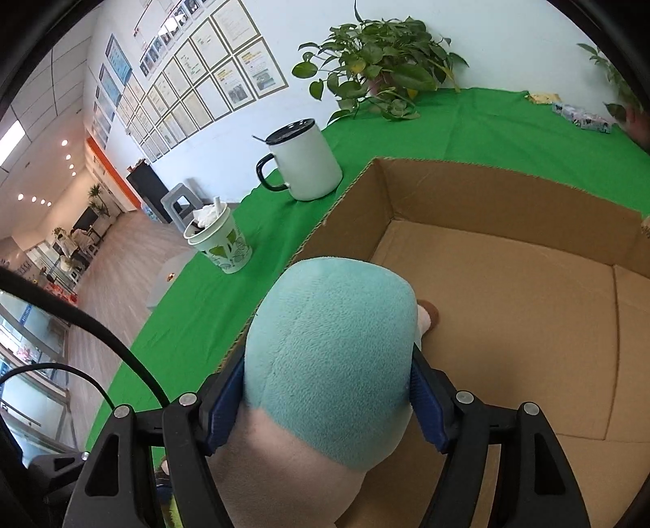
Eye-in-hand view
### Which is farther from the spot the photo was taken from, the cardboard box at (x=508, y=228) or the spot at pixel (x=369, y=456)?
[A] the cardboard box at (x=508, y=228) [B] the spot at pixel (x=369, y=456)
[A]

### please estimate depth for the spot at pixel (x=168, y=275)
[A] 532 millimeters [B] 1065 millimeters [C] 133 millimeters [D] 266 millimeters
[B]

### Depth check: which is nearer the camera, the spot at pixel (x=189, y=420) or the spot at pixel (x=202, y=88)?
[A] the spot at pixel (x=202, y=88) [B] the spot at pixel (x=189, y=420)
[B]

### Report the depth value at the spot at pixel (x=350, y=159).
[A] 163 millimeters [B] 353 millimeters
[B]

### How much depth separates the spot at pixel (x=274, y=398) from the spot at pixel (x=484, y=309)?
[A] 68 millimeters [B] 113 millimeters [C] 41 millimeters
[A]

### So how far is the spot at pixel (x=202, y=88) from the spot at pixel (x=168, y=275)?
[A] 1357 millimeters [B] 2250 millimeters [C] 818 millimeters
[A]

